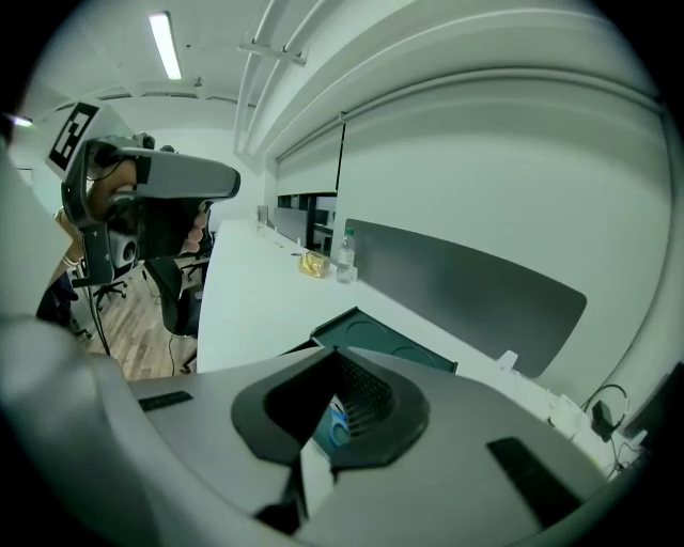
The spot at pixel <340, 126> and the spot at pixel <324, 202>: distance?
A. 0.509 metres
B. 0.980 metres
B
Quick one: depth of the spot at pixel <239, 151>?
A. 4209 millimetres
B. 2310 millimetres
B
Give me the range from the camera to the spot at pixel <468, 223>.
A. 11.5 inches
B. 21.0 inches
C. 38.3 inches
B
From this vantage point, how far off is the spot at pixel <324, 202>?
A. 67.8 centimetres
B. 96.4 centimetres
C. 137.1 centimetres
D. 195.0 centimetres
D
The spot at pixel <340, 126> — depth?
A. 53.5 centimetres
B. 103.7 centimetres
B
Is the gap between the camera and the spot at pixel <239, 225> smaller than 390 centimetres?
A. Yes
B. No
A
